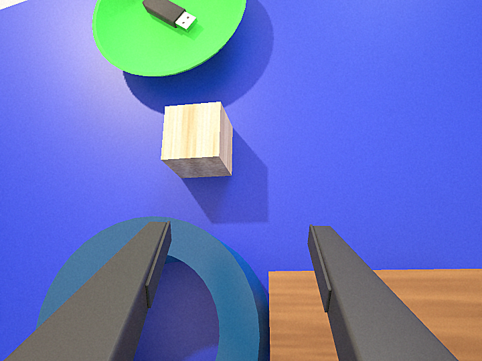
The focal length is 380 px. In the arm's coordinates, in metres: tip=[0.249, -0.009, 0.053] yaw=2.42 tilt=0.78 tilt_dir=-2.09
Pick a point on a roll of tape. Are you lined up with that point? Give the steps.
Roll of tape: at (204, 257)
Spot straight below the gripper: (268, 258)
Gap right in the picture ≈ -0.025 m
Gap up in the picture ≈ -0.005 m
Picture right, in the arm's axes = (cos(yaw), sin(yaw)) = (cos(2.42), sin(2.42)) = (-0.751, 0.661)
Picture up, in the arm's axes = (-sin(yaw), cos(yaw)) = (-0.661, -0.751)
Move = gap right · picture right + gap up · picture up = -0.025 · (-0.751, 0.661) + (-0.005) · (-0.661, -0.751) = (0.022, -0.013) m
Target = tip + move = (0.249, -0.009) + (0.022, -0.013) = (0.271, -0.022) m
Length of the move = √(0.022² + (-0.013)²) = 0.026 m
Lined up (within 0.02 m)? 0.026 ≥ 0.02, so no
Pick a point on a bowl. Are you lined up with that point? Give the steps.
Bowl: at (160, 41)
Spot straight below the gripper: (268, 258)
Gap right in the picture ≈ -0.082 m
Gap up in the picture ≈ 0.161 m
Picture right, in the arm's axes = (cos(yaw), sin(yaw)) = (cos(2.42), sin(2.42)) = (-0.751, 0.661)
Picture up, in the arm's axes = (-sin(yaw), cos(yaw)) = (-0.661, -0.751)
Move = gap right · picture right + gap up · picture up = -0.082 · (-0.751, 0.661) + 0.161 · (-0.661, -0.751) = (-0.045, -0.175) m
Target = tip + move = (0.249, -0.009) + (-0.045, -0.175) = (0.204, -0.184) m
Length of the move = √((-0.045)² + (-0.175)²) = 0.181 m
Lined up (within 0.02 m)? 0.181 ≥ 0.02, so no
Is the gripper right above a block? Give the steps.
Block: at (418, 289)
Spot straight below the gripper: (268, 258)
Gap right in the picture ≈ 0.072 m
Gap up in the picture ≈ -0.018 m
Picture right, in the arm's axes = (cos(yaw), sin(yaw)) = (cos(2.42), sin(2.42)) = (-0.751, 0.661)
Picture up, in the arm's axes = (-sin(yaw), cos(yaw)) = (-0.661, -0.751)
Move = gap right · picture right + gap up · picture up = 0.072 · (-0.751, 0.661) + (-0.018) · (-0.661, -0.751) = (-0.042, 0.061) m
Target = tip + move = (0.249, -0.009) + (-0.042, 0.061) = (0.207, 0.052) m
Length of the move = √((-0.042)² + 0.061²) = 0.074 m
Lined up (within 0.02 m)? 0.074 ≥ 0.02, so no
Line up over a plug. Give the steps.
Plug: at (171, 14)
Spot straight below the gripper: (268, 258)
Gap right in the picture ≈ -0.072 m
Gap up in the picture ≈ 0.177 m
Picture right, in the arm's axes = (cos(yaw), sin(yaw)) = (cos(2.42), sin(2.42)) = (-0.751, 0.661)
Picture up, in the arm's axes = (-sin(yaw), cos(yaw)) = (-0.661, -0.751)
Move = gap right · picture right + gap up · picture up = -0.072 · (-0.751, 0.661) + 0.177 · (-0.661, -0.751) = (-0.063, -0.181) m
Target = tip + move = (0.249, -0.009) + (-0.063, -0.181) = (0.186, -0.190) m
Length of the move = √((-0.063)² + (-0.181)²) = 0.192 m
Lined up already (within 0.02 m)? 0.192 ≥ 0.02, so no
